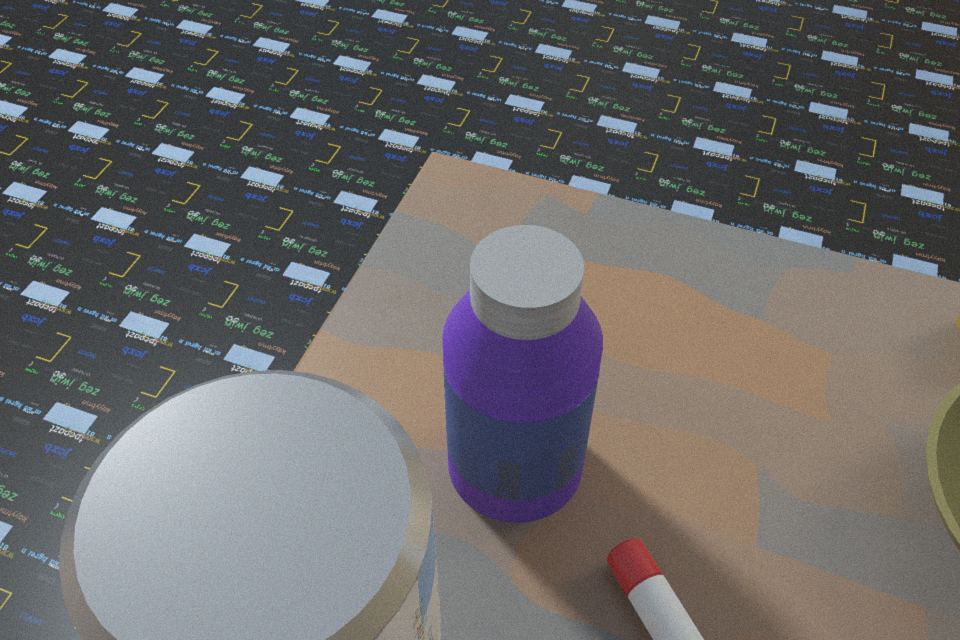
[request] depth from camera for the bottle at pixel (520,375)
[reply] 249 millimeters.
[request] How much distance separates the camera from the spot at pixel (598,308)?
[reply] 365 millimeters.
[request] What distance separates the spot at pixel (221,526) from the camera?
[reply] 182 millimeters.
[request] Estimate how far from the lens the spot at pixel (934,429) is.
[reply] 298 millimeters.
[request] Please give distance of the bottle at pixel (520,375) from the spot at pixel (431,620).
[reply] 70 millimeters.
